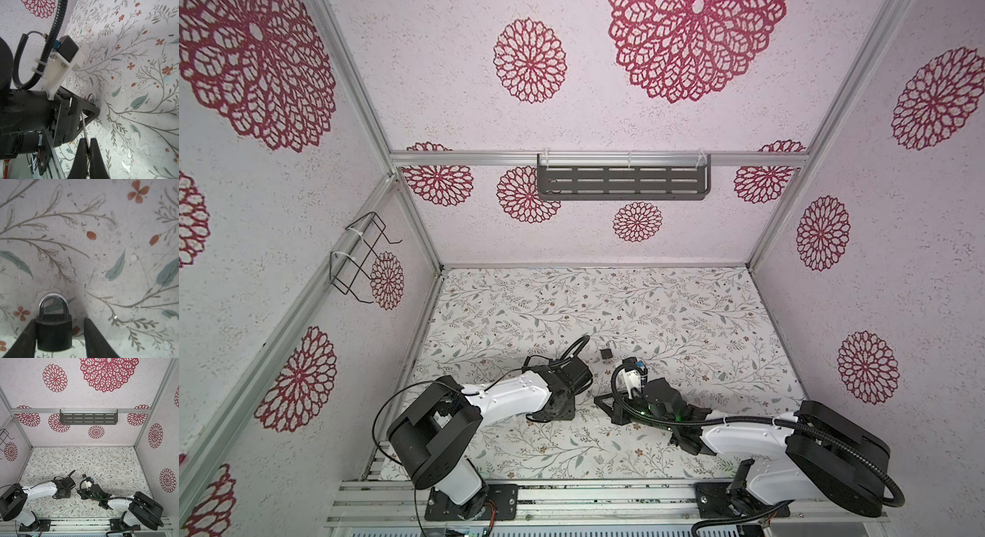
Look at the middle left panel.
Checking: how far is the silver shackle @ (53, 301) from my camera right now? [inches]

It's 3.4 in away.

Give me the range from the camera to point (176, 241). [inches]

Roughly 4.0 in.

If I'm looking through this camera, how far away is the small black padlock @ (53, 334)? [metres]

It's about 0.079 m away.

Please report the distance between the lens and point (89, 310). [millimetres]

97 mm.

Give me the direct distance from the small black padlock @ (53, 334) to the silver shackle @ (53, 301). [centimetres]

They're about 2.4 cm apart.

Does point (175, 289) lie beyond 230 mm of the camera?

No

